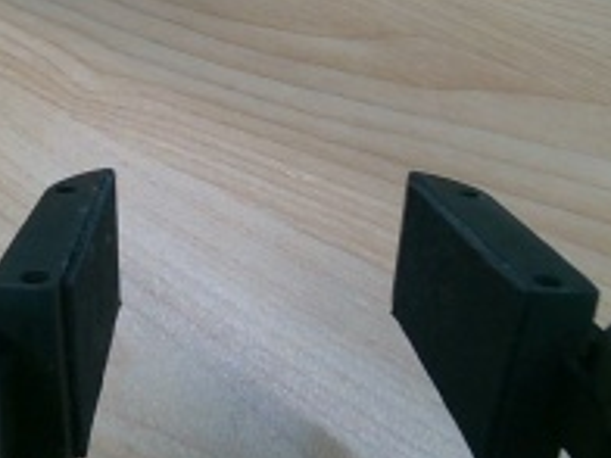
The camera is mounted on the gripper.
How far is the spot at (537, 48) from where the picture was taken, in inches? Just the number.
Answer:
8.1
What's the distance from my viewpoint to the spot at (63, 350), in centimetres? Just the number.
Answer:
7.1
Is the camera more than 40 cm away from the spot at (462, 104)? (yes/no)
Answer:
no
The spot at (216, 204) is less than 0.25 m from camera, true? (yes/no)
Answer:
yes
